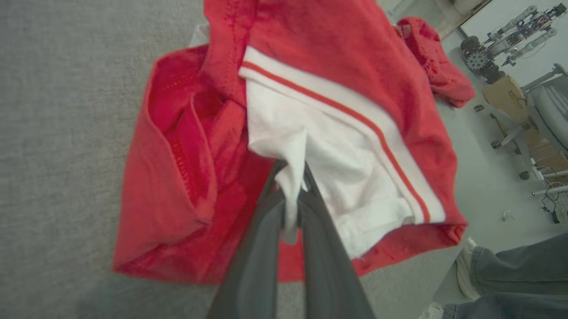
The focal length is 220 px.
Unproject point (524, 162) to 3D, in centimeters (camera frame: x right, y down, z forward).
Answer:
(226.7, 8.0, 193.0)

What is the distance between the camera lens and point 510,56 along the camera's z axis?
2.46m

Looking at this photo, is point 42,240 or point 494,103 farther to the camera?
point 494,103

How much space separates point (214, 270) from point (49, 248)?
0.07 m

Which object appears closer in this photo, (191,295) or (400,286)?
(191,295)

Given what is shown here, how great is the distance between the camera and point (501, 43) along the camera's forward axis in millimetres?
2398

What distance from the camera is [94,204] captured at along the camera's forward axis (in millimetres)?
89

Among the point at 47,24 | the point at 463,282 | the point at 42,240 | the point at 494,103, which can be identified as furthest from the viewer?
the point at 494,103

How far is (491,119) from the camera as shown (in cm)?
204.9

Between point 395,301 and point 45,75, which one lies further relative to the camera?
point 395,301

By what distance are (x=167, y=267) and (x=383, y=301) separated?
0.15 meters

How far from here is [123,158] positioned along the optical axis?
0.10 metres

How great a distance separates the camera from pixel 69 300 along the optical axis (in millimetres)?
76

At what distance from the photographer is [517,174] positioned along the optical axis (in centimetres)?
176.4

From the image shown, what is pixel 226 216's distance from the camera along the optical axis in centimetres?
11.2

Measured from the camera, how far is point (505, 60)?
8.189 feet

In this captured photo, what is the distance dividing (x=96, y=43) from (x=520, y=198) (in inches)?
95.23

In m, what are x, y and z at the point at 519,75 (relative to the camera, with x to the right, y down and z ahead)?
(2.781, -0.929, 2.405)

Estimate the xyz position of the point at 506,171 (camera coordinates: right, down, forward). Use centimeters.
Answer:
(177.0, 13.8, 164.7)

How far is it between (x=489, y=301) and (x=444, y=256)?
0.47 meters

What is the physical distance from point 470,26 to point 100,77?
392.9 centimetres

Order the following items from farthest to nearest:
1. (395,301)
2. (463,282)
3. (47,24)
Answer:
(463,282)
(395,301)
(47,24)

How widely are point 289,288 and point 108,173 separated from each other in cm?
10.9
